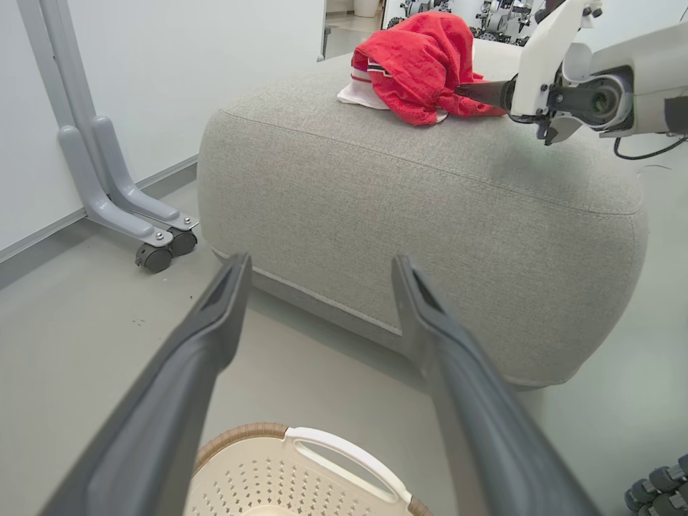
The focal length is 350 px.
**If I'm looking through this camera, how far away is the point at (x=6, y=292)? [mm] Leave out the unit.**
547

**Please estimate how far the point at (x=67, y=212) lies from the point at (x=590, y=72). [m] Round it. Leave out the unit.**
0.80

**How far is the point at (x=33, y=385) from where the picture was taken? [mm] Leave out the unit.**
441

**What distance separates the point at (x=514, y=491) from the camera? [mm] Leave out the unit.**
55

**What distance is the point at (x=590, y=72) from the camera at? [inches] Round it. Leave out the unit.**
11

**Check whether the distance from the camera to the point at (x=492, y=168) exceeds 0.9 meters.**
no

